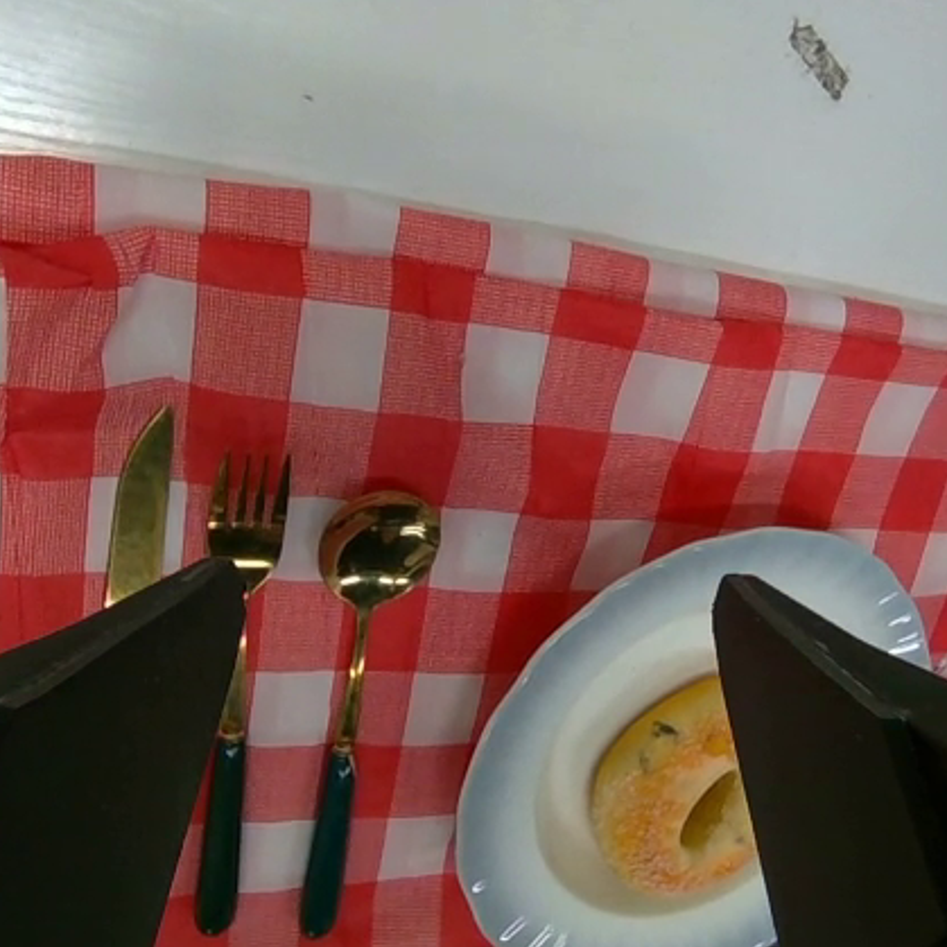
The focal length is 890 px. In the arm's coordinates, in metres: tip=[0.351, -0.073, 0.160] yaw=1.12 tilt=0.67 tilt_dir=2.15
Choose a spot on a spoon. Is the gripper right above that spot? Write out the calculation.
Spoon: pixel (369, 557)
Where the gripper would land: (323, 408)
Error right in the picture ≈ 0.010 m
Error up in the picture ≈ -0.046 m
Picture right, in the arm's axes = (cos(yaw), sin(yaw)) = (cos(1.12), sin(1.12)) = (0.436, 0.900)
Picture up, in the arm's axes = (-sin(yaw), cos(yaw)) = (-0.900, 0.436)
Move = error right × picture right + error up × picture up = 0.010 × (0.436, 0.900) + (-0.046) × (-0.900, 0.436) = (0.046, -0.011) m
Goal = tip + move = (0.351, -0.073) + (0.046, -0.011) = (0.397, -0.084) m
Length of the move = √(0.046² + (-0.011)²) = 0.047 m
Lined up (within 0.02 m)? 0.047 ≥ 0.02, so no
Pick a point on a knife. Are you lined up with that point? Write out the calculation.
Knife: pixel (136, 511)
Where the gripper would land: (323, 408)
Error right in the picture ≈ -0.057 m
Error up in the picture ≈ -0.030 m
Picture right, in the arm's axes = (cos(yaw), sin(yaw)) = (cos(1.12), sin(1.12)) = (0.436, 0.900)
Picture up, in the arm's axes = (-sin(yaw), cos(yaw)) = (-0.900, 0.436)
Move = error right × picture right + error up × picture up = -0.057 × (0.436, 0.900) + (-0.030) × (-0.900, 0.436) = (0.002, -0.064) m
Goal = tip + move = (0.351, -0.073) + (0.002, -0.064) = (0.353, -0.137) m
Length of the move = √(0.002² + (-0.064)²) = 0.064 m
Lined up (within 0.02 m)? 0.064 ≥ 0.02, so no
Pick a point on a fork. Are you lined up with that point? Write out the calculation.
Fork: pixel (247, 541)
Where the gripper would land: (323, 408)
Error right in the picture ≈ -0.025 m
Error up in the picture ≈ -0.042 m
Picture right, in the arm's axes = (cos(yaw), sin(yaw)) = (cos(1.12), sin(1.12)) = (0.436, 0.900)
Picture up, in the arm's axes = (-sin(yaw), cos(yaw)) = (-0.900, 0.436)
Move = error right × picture right + error up × picture up = -0.025 × (0.436, 0.900) + (-0.042) × (-0.900, 0.436) = (0.027, -0.041) m
Goal = tip + move = (0.351, -0.073) + (0.027, -0.041) = (0.378, -0.114) m
Length of the move = √(0.027² + (-0.041)²) = 0.049 m
Lined up (within 0.02 m)? 0.049 ≥ 0.02, so no
